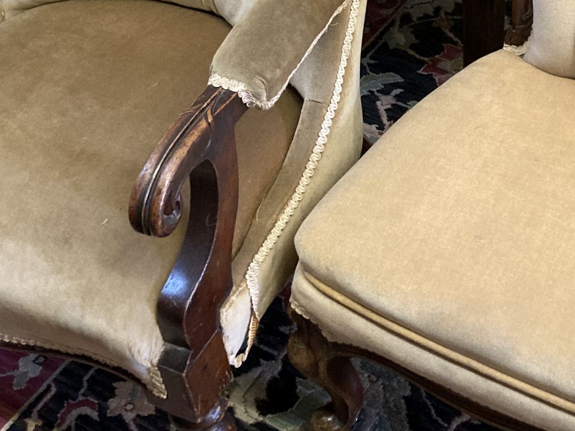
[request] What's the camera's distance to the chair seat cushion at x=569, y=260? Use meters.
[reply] 1.58 m
